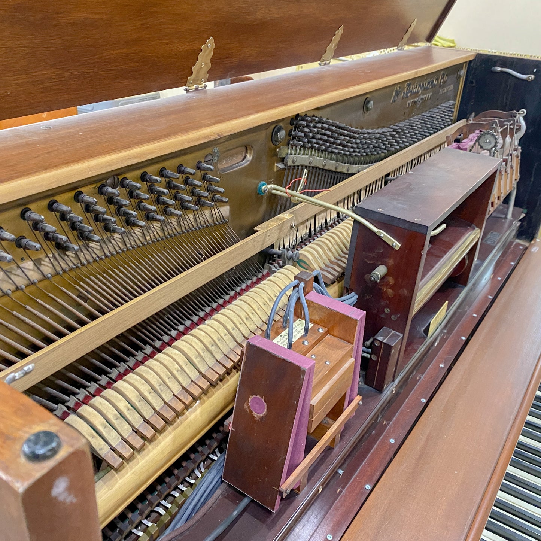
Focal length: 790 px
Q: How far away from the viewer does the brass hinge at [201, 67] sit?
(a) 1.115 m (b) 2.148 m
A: (a)
